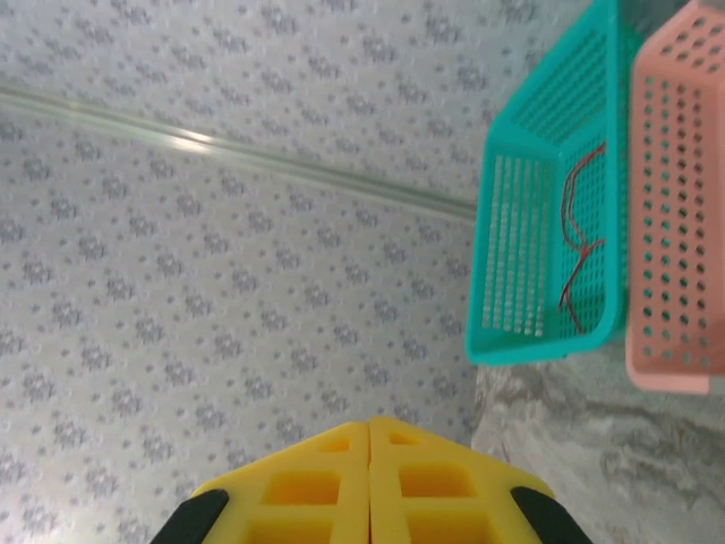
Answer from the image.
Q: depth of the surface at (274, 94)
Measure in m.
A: 0.683
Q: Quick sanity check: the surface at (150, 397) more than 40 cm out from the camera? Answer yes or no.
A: yes
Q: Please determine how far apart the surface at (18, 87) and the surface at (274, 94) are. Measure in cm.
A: 47.5
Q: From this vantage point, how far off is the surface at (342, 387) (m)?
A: 0.764
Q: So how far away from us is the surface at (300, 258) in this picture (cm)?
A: 81.3
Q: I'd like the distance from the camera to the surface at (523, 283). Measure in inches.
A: 22.8
